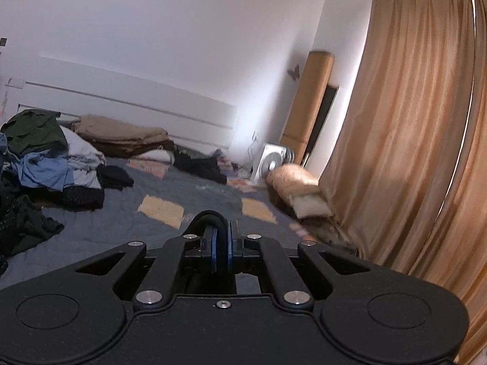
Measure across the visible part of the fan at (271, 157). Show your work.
Real size ≈ 40.3 cm
Endpoints: (251, 176), (285, 146)
Size in pixels = √((285 − 251)² + (176 − 146)²) = 45 px
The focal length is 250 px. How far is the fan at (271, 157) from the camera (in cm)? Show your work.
Depth = focal length × real size / size in pixels = 250 × 40.3 / 45 = 223.9 cm
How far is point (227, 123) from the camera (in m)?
2.144
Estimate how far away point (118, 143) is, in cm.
142.4
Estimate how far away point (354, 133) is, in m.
1.685
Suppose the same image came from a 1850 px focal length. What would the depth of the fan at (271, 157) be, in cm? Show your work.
Depth = focal length × real size / size in pixels = 1850 × 40.3 / 45 = 1656.8 cm
